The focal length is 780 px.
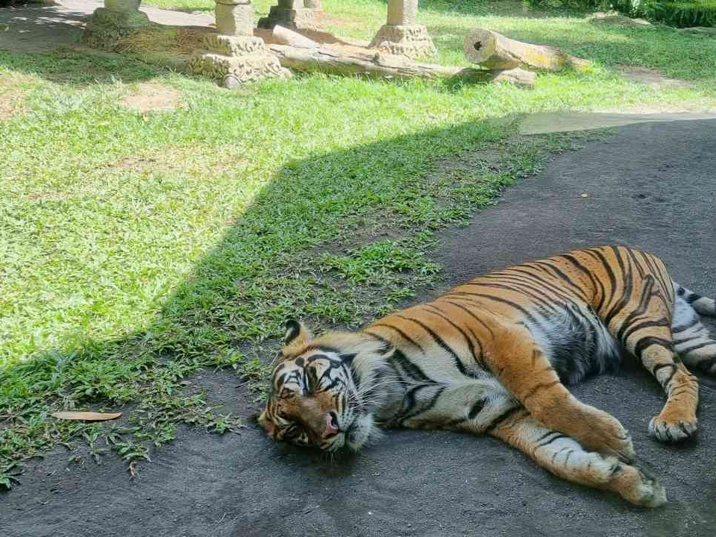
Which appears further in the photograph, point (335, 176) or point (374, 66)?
point (374, 66)

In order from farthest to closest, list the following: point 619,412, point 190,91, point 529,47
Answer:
point 529,47
point 190,91
point 619,412

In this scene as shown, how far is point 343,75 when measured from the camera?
10.4 m

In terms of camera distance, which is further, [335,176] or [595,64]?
[595,64]

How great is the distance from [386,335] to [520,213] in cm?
252

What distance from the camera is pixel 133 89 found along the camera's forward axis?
30.3 ft

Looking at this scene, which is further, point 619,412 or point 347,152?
point 347,152

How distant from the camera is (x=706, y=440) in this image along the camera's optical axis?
271 cm

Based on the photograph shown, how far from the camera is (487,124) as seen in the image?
821 centimetres

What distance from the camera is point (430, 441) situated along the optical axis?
10.4 ft

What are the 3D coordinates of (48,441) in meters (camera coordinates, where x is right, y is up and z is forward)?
(-1.31, -0.73, 3.31)

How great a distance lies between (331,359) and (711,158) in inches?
179

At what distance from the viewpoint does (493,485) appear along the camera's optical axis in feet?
9.35

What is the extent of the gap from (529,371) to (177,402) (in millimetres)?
1595

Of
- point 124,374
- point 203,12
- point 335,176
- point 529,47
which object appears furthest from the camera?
point 203,12

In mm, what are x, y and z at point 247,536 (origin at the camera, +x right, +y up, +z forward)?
(-384, -938, 2727)

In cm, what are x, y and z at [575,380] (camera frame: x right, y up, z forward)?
(98, -50, 346)

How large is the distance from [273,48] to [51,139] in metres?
4.07

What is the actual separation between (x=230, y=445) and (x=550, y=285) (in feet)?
5.62

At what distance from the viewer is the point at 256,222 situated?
5.72 metres

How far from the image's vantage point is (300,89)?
9.53 m

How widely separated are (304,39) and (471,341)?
9.24m

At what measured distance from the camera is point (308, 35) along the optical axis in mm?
13756
